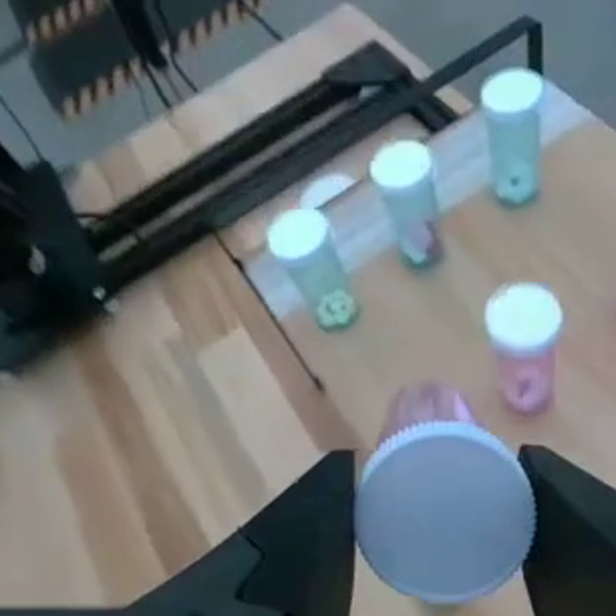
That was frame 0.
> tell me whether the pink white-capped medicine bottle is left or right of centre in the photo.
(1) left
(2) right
(2) right
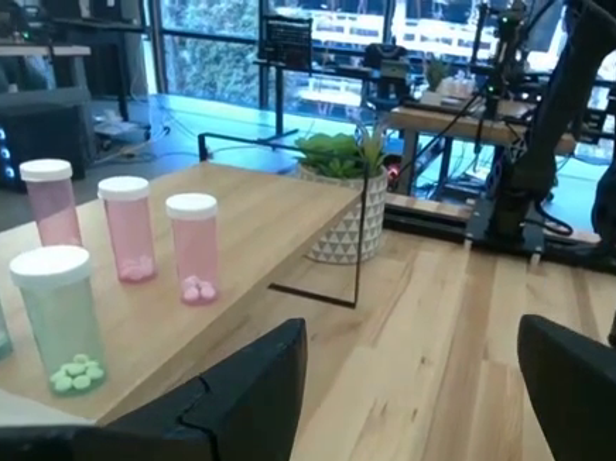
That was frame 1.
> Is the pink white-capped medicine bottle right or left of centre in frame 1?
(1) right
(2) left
(2) left
